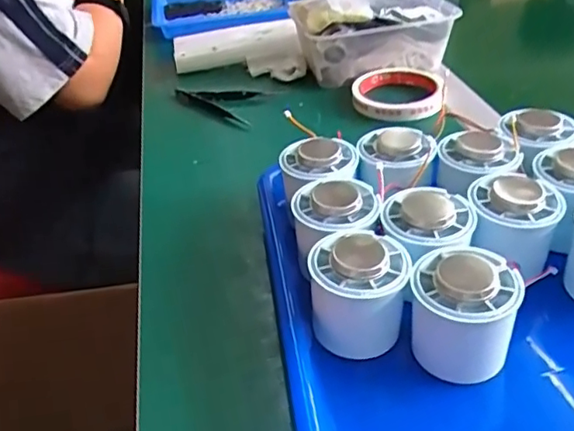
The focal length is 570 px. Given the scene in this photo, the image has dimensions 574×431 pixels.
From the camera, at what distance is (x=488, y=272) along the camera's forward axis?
28.1 centimetres

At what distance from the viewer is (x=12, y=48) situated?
0.627 meters

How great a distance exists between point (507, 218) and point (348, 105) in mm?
278

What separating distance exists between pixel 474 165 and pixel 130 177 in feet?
1.883

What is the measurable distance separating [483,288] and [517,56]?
1.608m

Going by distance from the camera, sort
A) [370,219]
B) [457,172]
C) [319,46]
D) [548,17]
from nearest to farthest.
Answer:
[370,219] < [457,172] < [319,46] < [548,17]

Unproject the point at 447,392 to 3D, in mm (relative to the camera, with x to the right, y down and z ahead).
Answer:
(85, 94, 301)

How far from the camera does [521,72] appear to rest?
69.52 inches

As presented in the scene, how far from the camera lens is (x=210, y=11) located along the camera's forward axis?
82.5cm

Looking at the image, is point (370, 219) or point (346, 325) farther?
point (370, 219)

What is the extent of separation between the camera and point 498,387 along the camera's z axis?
0.301 m

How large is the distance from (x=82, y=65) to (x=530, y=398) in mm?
589

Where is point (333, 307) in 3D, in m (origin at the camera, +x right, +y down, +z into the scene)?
(0.024, 0.048, 0.300)

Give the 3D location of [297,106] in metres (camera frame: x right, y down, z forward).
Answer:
(0.011, -0.113, 0.592)

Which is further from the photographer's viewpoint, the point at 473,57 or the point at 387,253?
the point at 473,57

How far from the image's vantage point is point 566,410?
0.289 meters

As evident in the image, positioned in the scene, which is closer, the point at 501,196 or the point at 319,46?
the point at 501,196

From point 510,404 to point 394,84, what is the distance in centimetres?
38.7

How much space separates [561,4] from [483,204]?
1.429m

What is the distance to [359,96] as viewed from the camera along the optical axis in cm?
56.8

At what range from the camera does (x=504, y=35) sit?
61.92 inches

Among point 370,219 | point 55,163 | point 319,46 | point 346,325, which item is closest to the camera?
point 346,325

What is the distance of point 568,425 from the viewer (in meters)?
0.280
